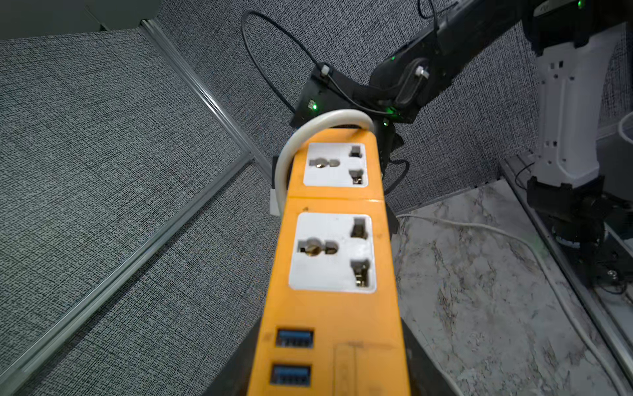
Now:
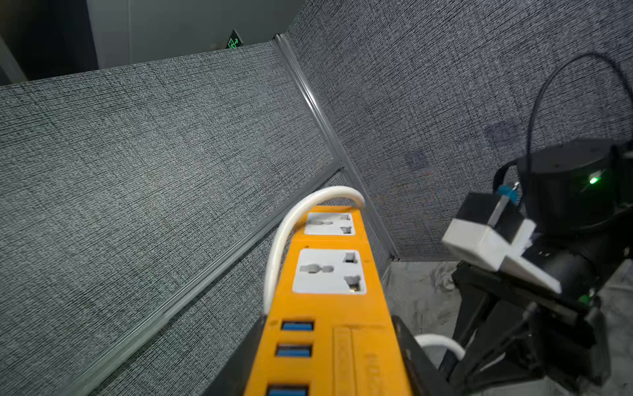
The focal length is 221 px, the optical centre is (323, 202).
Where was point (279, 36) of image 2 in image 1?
[147, 22]
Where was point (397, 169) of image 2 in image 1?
hidden
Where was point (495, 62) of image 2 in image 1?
[360, 41]
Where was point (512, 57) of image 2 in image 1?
[372, 36]
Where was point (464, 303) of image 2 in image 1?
moved
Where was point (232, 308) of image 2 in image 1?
[137, 336]
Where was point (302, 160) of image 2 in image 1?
[204, 157]
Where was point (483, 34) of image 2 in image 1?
[345, 15]
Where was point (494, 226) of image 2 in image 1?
moved
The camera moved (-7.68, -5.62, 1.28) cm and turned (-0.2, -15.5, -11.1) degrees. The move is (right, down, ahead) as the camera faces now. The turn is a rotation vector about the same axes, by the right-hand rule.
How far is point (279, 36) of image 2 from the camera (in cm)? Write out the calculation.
In image 1: (147, 22)
Lens distortion: small, but non-square pixels can throw off triangulation
Depth ~ 78.2 cm
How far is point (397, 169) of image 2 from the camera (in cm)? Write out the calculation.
In image 1: hidden, so can't triangulate
Depth ~ 79.2 cm
